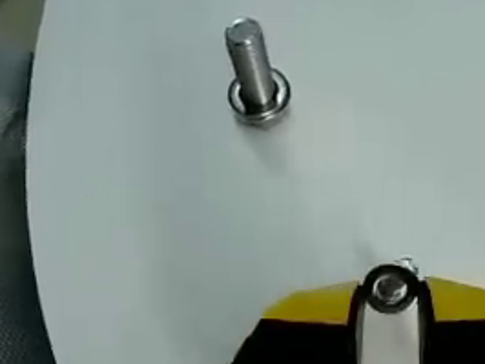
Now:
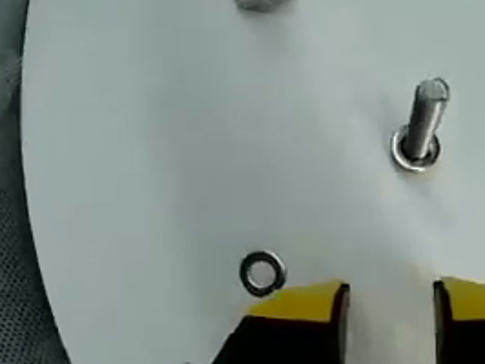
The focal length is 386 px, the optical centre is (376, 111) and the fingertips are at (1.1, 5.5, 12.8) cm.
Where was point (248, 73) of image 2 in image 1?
[244, 189]
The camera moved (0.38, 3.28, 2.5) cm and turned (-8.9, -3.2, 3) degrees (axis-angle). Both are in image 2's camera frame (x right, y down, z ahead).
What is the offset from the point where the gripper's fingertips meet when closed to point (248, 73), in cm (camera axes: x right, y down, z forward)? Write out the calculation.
In image 1: (244, 189)
Lens distortion: too large to triangulate
Depth ≈ 18.0 cm
Right of the camera ≈ -6.2 cm
Down from the camera ≈ -1.8 cm
From the fingertips = (right, down, depth) - fingertips = (-6.2, -1.8, 18.0) - (1.1, 5.5, 12.8) = (-7.3, -7.3, 5.2) cm
Would the fingertips close on that exact spot? no
